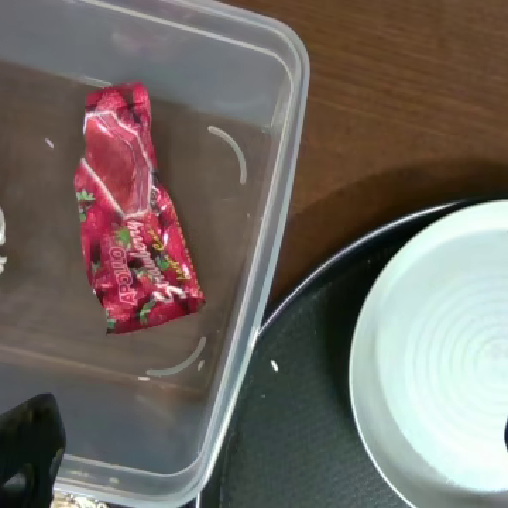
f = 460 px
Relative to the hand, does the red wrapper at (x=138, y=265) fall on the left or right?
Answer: That's left.
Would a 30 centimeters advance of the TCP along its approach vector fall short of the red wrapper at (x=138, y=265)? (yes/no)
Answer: No.
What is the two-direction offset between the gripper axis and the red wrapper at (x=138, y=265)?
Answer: The gripper should go 8.2 centimeters to the left and 4.4 centimeters down.
